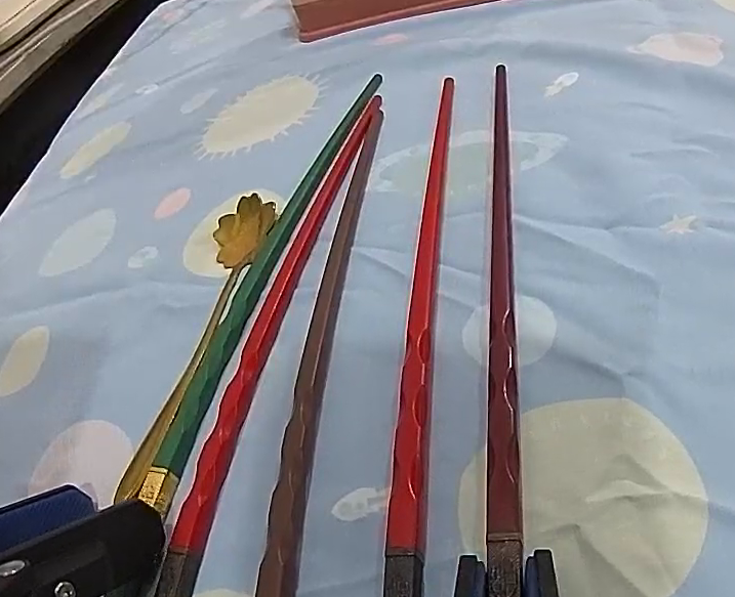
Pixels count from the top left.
### Quick one: depth of the dark maroon chopstick at (502,346) (millimetres)?
Roughly 156 millimetres

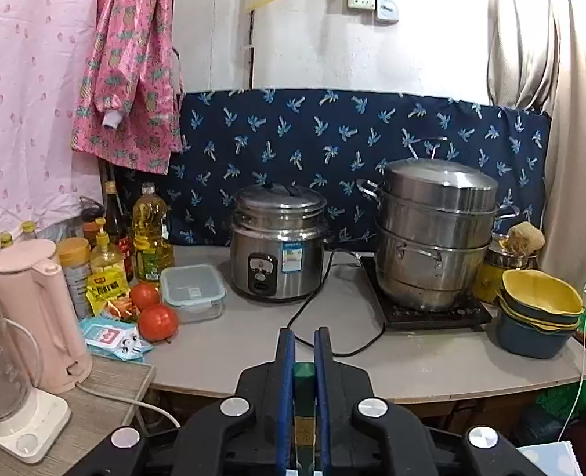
### Quick one: depth of the dark green chopstick at (305,454) (millimetres)?
Roughly 108 millimetres

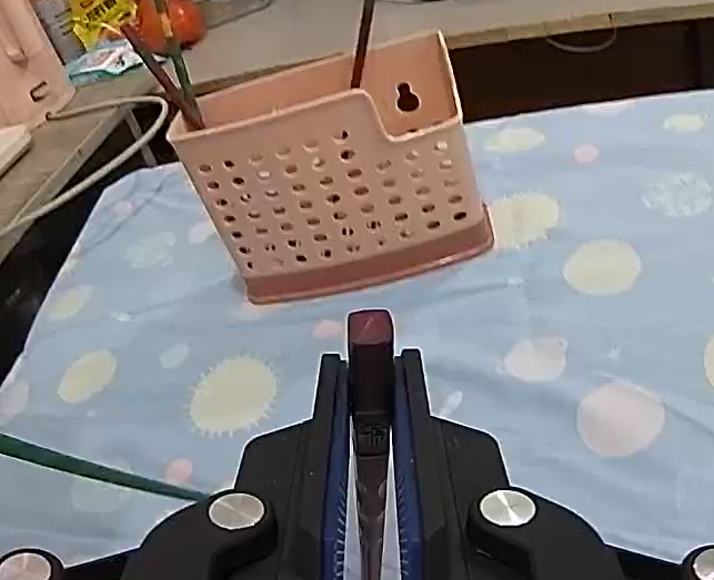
### Quick one: depth of the holder at (337,183) (millimetres)?
Roughly 439 millimetres

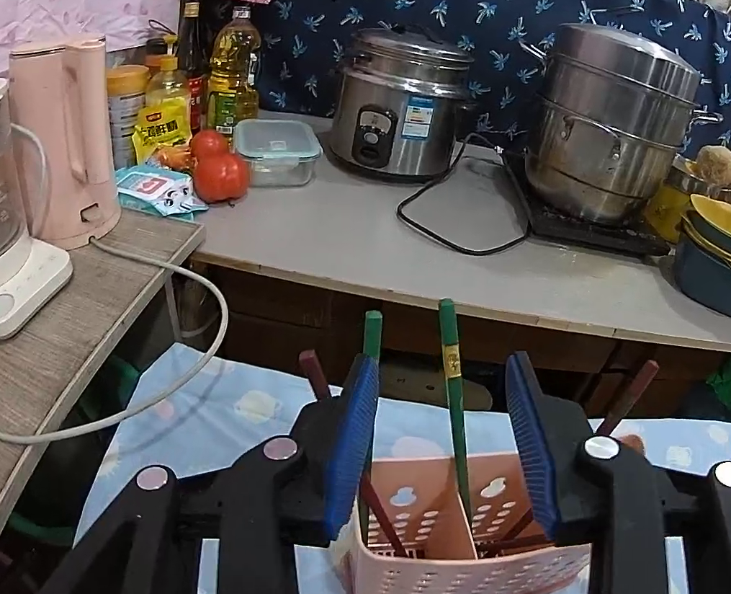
### Quick one: depth of the rice cooker at (400,105) (millimetres)?
Roughly 694 millimetres

